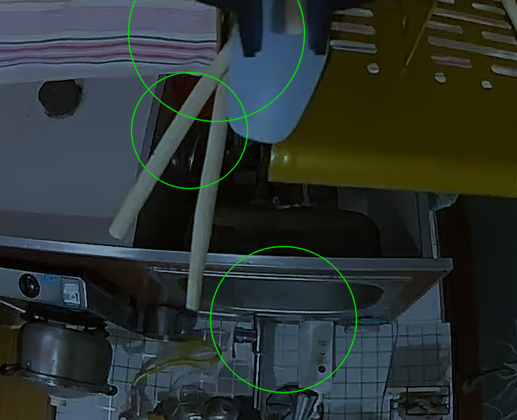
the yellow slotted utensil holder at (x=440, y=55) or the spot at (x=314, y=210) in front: The yellow slotted utensil holder at (x=440, y=55)
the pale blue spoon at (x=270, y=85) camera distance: 5.6 inches
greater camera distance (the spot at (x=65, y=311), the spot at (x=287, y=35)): The spot at (x=65, y=311)
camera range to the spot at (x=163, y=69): 13.6 inches
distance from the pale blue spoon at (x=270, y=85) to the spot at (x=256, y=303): 41.1 inches
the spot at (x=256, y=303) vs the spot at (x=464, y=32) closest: The spot at (x=464, y=32)
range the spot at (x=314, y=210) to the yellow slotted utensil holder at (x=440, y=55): 32.0 inches
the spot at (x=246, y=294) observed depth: 42.0 inches
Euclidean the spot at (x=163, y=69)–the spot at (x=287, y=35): 9.3 inches
